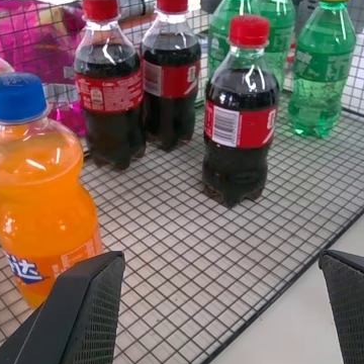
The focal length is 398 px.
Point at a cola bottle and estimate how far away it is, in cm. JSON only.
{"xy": [239, 106], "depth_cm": 30.8}
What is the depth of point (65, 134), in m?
0.219
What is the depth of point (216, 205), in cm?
37.5
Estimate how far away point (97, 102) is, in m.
0.358
